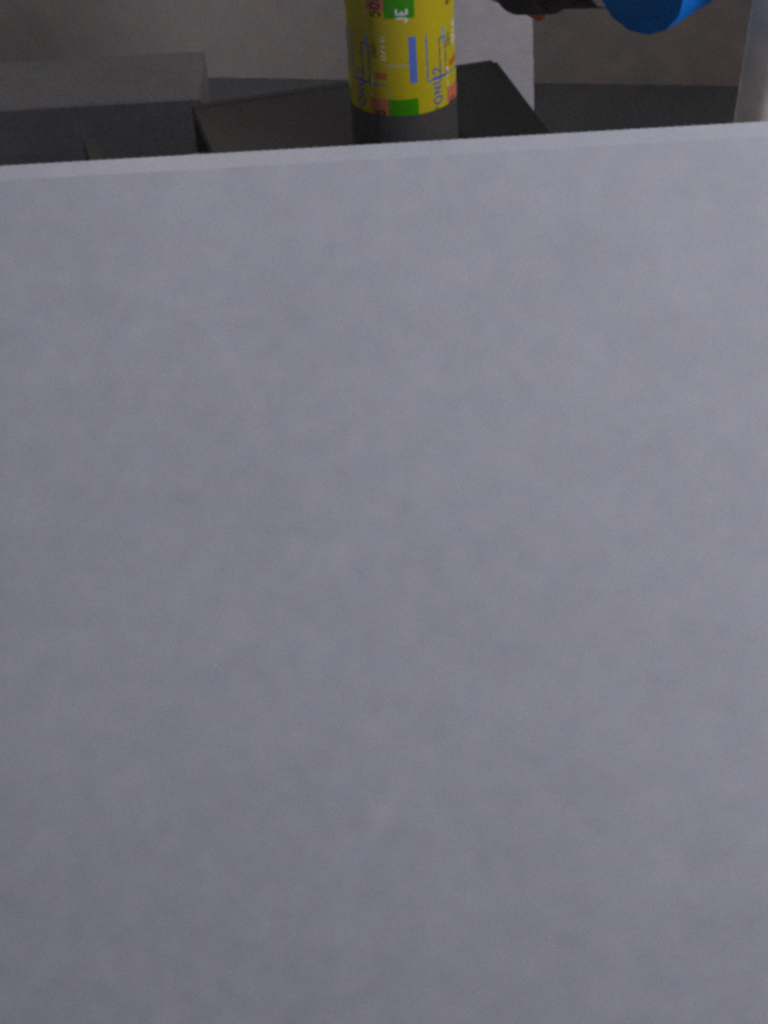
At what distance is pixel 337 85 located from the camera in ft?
6.729

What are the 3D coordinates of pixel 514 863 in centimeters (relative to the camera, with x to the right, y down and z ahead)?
(9.1, 24.6, 164.4)

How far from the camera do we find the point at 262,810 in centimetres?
161.2

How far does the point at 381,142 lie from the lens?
191.3 cm

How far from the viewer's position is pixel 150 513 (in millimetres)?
1474

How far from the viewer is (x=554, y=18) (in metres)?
4.854

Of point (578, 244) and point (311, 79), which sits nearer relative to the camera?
point (578, 244)

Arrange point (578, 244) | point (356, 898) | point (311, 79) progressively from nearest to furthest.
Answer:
point (578, 244) < point (356, 898) < point (311, 79)

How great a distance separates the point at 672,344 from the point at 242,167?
0.924ft

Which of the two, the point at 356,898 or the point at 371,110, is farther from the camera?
the point at 371,110

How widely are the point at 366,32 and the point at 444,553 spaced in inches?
21.73

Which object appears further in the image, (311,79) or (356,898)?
(311,79)

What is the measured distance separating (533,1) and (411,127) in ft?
0.747

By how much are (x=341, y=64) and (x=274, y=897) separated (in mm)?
3549

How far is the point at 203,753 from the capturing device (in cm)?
158.2

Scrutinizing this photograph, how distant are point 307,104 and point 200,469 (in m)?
0.653

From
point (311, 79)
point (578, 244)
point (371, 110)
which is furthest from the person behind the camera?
point (311, 79)

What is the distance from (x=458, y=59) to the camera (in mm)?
3033

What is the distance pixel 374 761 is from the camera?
5.217 ft

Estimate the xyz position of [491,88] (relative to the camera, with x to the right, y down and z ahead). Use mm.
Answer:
(93, -366, 2030)

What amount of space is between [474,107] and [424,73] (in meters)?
0.127

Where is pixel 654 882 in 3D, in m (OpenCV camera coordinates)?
(0.191, 0.262, 1.658)

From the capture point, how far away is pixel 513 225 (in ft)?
4.490
